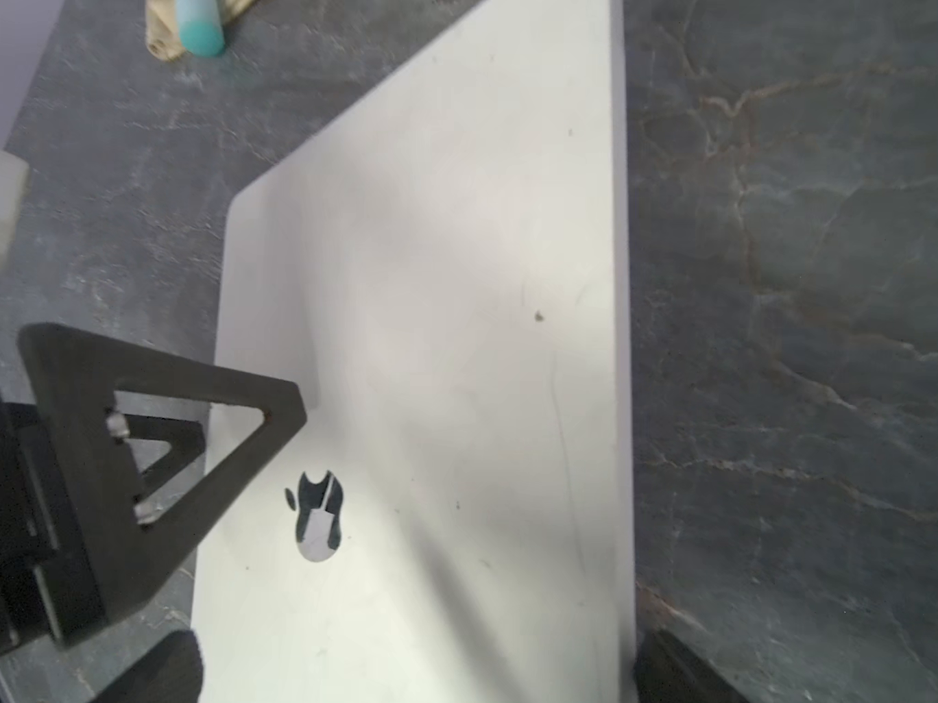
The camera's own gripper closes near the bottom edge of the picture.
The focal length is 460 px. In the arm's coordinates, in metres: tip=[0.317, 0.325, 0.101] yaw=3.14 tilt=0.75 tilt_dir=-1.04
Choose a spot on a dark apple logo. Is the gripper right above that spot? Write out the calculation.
Dark apple logo: at (316, 500)
Where the gripper would land: (485, 606)
Gap right in the image ≈ -0.069 m
Gap up in the image ≈ 0.028 m
Image right, in the arm's axes = (cos(yaw), sin(yaw)) = (cos(3.14), sin(3.14)) = (-1.000, 0.002)
Image up, in the arm's axes = (-sin(yaw), cos(yaw)) = (-0.002, -1.000)
Move = gap right * image right + gap up * image up = -0.069 * (-1.000, 0.002) + 0.028 * (-0.002, -1.000) = (0.069, -0.028) m
New position = tip + move = (0.317, 0.325) + (0.069, -0.028) = (0.386, 0.297) m
Length of the move = sqrt(0.069^2 + (-0.028)^2) = 0.074 m
Lined up (within 0.02 m)? 0.074 >= 0.02, so no
